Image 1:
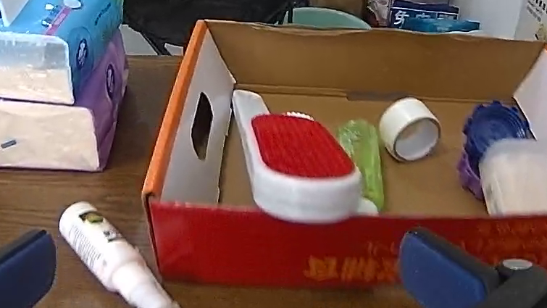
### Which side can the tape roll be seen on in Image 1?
Right.

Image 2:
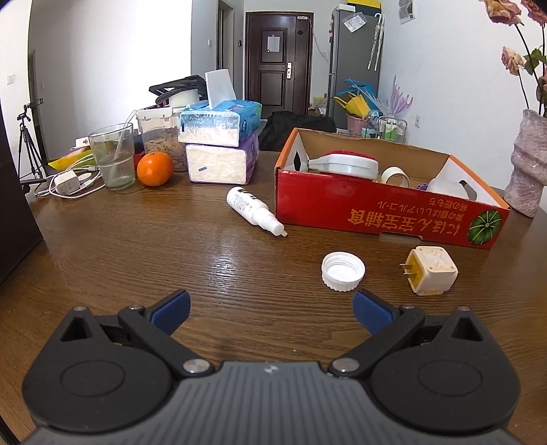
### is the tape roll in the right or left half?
Right.

